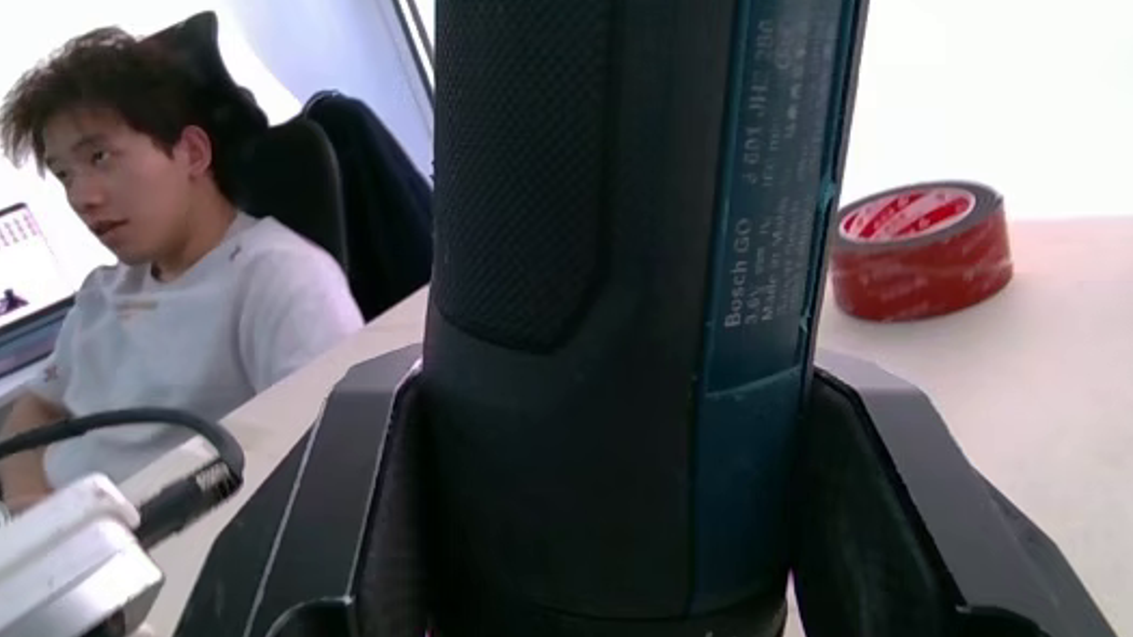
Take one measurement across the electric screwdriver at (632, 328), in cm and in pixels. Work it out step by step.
True span ~ 3.3 cm
Opposite edges: (429, 324), (813, 333)
Apparent span = sqrt((813 - 429)**2 + (333 - 324)**2) = 384 px
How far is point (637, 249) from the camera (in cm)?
6.4
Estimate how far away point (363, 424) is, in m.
0.073
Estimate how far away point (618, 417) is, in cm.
6.9
